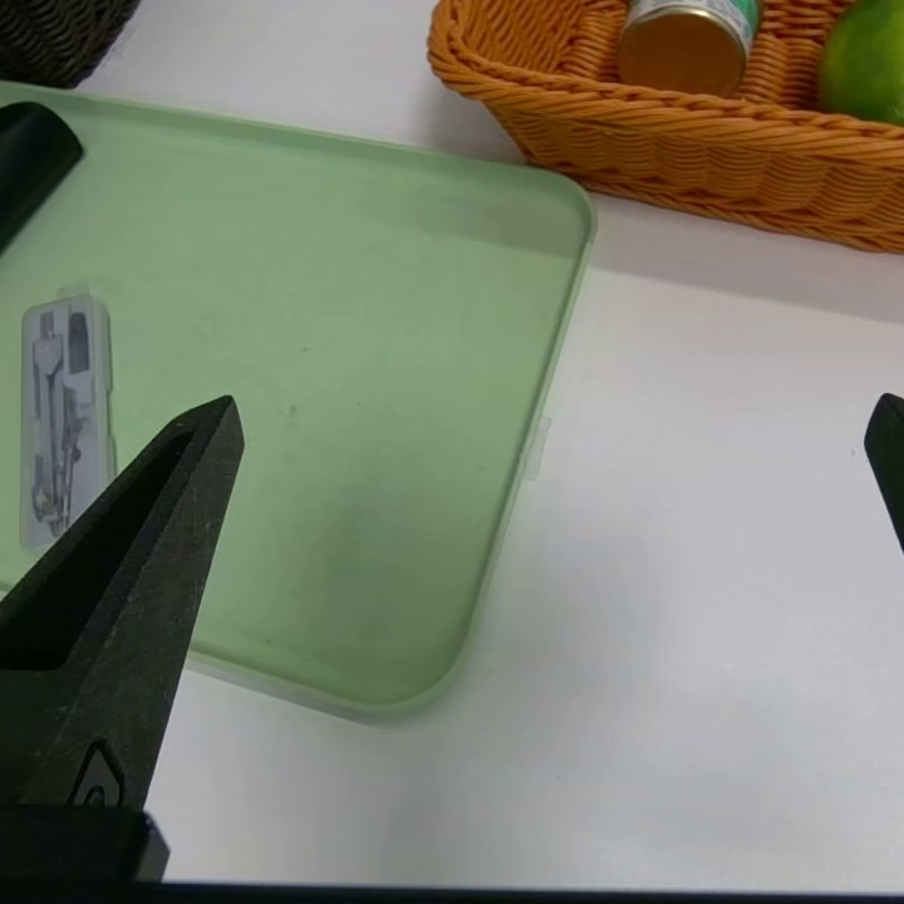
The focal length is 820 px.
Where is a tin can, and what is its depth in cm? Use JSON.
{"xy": [683, 42], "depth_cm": 38.4}
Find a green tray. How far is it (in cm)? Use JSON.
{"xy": [332, 278], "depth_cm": 40.0}
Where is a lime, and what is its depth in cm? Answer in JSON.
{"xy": [902, 45], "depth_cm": 35.1}
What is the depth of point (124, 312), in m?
0.40
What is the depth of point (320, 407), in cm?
36.6
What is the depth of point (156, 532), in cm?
9.4
